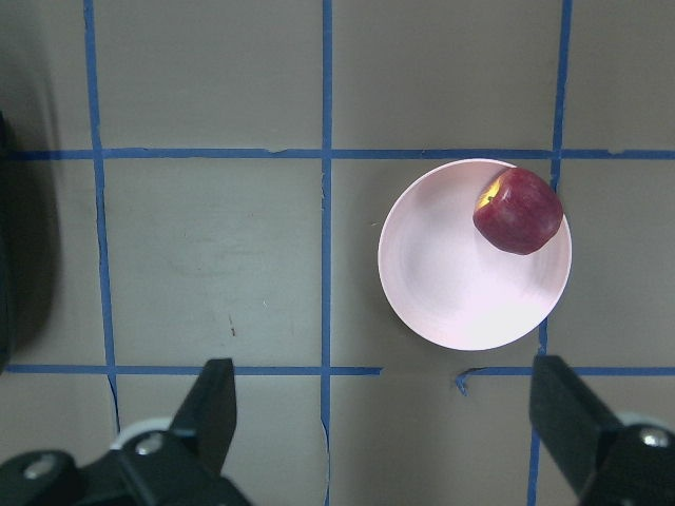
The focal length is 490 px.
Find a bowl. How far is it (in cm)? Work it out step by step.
Pixel: (467, 294)
Edges: (405, 190), (538, 322)
Span in the image = √((538 - 405)² + (322 - 190)²) = 187 px
Physical span ≈ 19.6 cm
Depth = focal length · physical span / span in the image = 490 · 19.6 / 187 = 51.4 cm
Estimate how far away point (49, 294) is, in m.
0.532
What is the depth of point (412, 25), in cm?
49.4
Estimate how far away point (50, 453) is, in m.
0.098
